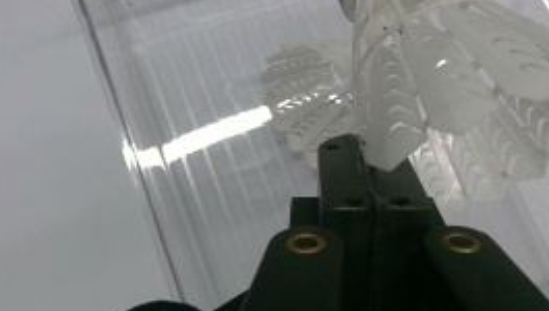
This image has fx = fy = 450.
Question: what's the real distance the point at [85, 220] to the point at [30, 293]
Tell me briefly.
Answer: approx 3.6 cm

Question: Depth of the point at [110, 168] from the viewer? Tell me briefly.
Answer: About 21.4 cm.

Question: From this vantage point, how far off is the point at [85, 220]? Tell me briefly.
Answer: 20.6 cm, roughly.

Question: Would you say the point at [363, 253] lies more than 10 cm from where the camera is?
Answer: no

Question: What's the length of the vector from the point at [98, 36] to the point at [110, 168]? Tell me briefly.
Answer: Looks like 6.9 cm.

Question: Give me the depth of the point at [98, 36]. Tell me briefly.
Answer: Maybe 23.5 cm.

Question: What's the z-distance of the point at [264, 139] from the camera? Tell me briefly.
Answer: Roughly 21.8 cm.

